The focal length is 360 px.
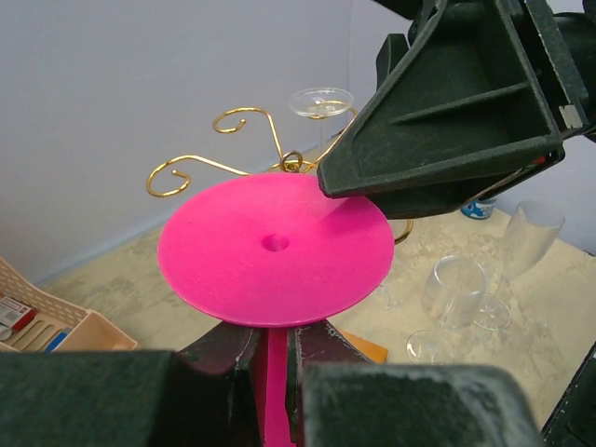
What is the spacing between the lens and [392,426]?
3.1 cm

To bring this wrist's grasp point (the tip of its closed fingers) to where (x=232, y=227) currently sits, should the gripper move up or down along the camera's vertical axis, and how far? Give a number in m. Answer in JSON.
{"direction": "up", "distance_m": 0.025}

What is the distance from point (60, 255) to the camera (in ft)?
2.25

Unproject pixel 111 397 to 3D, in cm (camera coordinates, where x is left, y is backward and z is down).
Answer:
(1.7, -3.1, 1.5)

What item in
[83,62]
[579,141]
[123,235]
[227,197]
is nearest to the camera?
[227,197]

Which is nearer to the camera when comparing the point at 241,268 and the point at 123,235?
the point at 241,268

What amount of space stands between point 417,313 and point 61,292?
0.62 meters

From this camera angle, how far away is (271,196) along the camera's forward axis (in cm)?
13.3

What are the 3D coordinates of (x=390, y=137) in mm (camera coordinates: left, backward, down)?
(-29, -121, -30)

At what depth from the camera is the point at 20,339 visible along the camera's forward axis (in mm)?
562

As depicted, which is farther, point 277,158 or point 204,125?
point 277,158

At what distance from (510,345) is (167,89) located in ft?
2.37

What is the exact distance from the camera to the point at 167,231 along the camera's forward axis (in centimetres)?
11.5

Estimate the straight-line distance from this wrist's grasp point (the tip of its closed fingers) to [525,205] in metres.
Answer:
0.42

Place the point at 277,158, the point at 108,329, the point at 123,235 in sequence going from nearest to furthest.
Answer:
1. the point at 108,329
2. the point at 123,235
3. the point at 277,158

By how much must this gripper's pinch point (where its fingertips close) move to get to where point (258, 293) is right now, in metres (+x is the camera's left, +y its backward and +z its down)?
(0.004, 0.052, -0.007)

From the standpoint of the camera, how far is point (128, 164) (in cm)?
68.8

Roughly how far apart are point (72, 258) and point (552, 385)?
32.72 inches

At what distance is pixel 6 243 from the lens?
0.61 meters

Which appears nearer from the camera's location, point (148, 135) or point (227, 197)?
point (227, 197)

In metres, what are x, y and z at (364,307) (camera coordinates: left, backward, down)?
(-0.101, -0.594, 0.133)

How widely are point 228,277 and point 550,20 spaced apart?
14.4 cm

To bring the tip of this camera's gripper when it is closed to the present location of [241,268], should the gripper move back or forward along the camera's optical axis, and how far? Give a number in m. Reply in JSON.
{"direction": "back", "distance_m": 0.044}

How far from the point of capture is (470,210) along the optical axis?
738 millimetres

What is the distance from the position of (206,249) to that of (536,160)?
4.49 inches

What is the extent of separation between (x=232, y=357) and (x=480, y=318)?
1.938 ft

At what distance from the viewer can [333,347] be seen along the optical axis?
0.265ft
